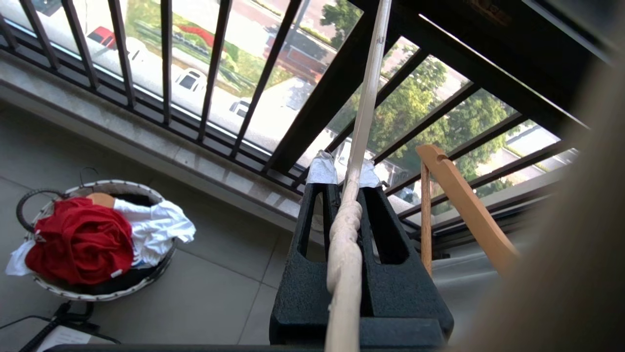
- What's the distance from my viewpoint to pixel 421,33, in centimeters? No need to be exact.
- 54 cm.
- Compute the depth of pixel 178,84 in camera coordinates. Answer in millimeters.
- 992 mm.
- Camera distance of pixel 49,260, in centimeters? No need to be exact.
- 83 cm.
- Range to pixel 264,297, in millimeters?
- 1333 mm.
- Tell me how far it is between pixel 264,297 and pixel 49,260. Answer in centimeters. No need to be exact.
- 76 cm.
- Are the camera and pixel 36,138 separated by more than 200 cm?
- No.
